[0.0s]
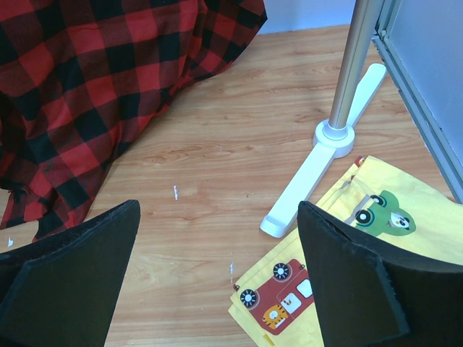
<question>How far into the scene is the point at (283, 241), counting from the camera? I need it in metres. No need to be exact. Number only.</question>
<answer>0.35</answer>
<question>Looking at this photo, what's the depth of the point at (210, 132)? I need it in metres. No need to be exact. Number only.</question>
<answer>0.48</answer>
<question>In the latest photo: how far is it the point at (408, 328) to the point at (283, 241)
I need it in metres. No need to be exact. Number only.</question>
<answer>0.29</answer>
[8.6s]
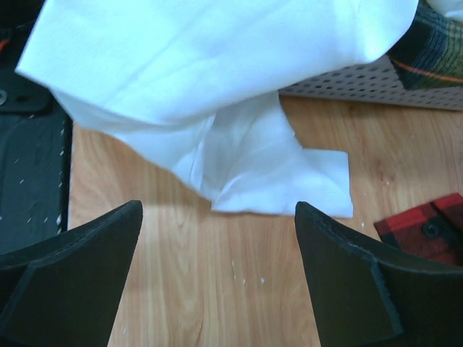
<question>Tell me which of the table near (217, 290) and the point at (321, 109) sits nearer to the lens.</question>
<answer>table near (217, 290)</answer>
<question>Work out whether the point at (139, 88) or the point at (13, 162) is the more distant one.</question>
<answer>point at (13, 162)</answer>
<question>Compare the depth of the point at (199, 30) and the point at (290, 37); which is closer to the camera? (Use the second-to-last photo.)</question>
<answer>point at (199, 30)</answer>
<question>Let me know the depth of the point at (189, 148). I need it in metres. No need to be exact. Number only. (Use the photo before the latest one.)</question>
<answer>0.47</answer>
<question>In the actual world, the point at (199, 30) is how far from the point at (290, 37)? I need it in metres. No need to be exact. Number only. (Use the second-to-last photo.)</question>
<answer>0.27</answer>
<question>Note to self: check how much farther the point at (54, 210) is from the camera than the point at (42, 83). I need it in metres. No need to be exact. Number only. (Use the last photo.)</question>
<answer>0.09</answer>
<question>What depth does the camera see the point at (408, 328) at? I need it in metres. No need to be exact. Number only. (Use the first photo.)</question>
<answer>0.06</answer>
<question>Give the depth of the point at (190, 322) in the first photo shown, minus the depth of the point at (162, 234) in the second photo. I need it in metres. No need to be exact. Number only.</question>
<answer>0.11</answer>
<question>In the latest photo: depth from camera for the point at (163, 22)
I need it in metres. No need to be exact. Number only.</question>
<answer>0.11</answer>
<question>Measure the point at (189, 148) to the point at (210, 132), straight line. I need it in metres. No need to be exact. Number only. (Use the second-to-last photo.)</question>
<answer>0.05</answer>
